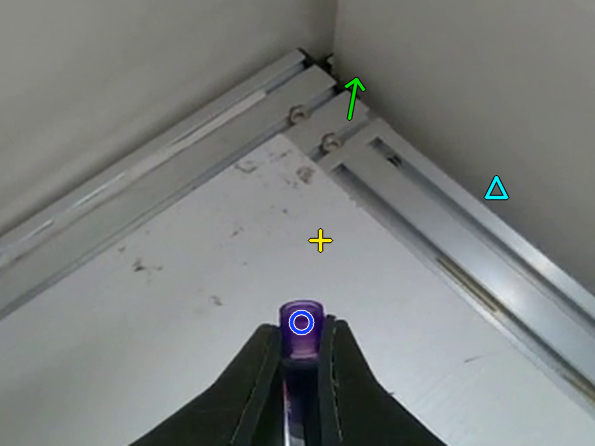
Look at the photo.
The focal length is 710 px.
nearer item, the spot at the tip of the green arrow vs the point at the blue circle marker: the point at the blue circle marker
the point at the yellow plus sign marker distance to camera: 36.9 centimeters
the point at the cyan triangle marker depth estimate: 39.6 centimeters
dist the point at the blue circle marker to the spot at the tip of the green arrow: 32.7 centimeters
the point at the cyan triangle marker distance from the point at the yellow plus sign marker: 10.9 centimeters
